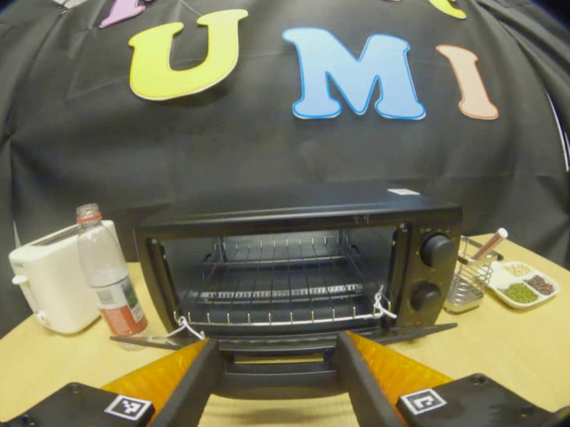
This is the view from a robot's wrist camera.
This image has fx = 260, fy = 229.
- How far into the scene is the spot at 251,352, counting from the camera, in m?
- Roughly 0.138 meters
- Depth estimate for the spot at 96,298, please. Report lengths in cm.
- Roughly 24.7 centimeters
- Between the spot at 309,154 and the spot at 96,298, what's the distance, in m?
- Roughly 0.524 meters
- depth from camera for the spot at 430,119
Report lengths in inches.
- Roughly 22.4 inches
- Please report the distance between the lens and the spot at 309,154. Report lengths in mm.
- Roughly 578 millimeters
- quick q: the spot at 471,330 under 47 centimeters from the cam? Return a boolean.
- True
